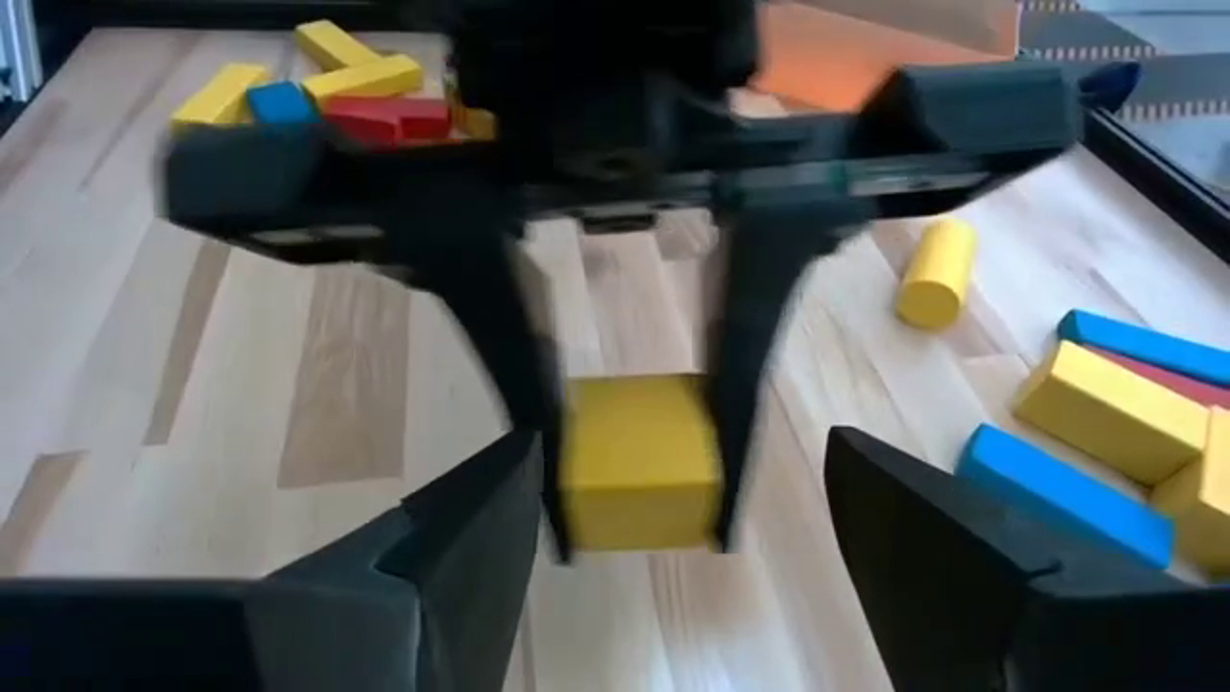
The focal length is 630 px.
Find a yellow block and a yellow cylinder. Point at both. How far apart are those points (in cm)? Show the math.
Yellow block: pixel (639, 471), depth ≈ 12.7 cm
Yellow cylinder: pixel (929, 296), depth ≈ 31.1 cm
Offset in the image plane ≈ 15.8 cm
Depth offset = 31.1 - 12.7 = 18.4 cm
Straight-line distance = sqrt(offset in the image plane^2 + depth offset^2) = sqrt(15.8^2 + 18.4^2) = 24.3 cm
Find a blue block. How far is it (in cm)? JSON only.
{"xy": [1006, 464], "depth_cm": 25.5}
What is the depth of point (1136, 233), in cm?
40.3
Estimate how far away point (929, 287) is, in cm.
30.9
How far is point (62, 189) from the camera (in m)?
0.332
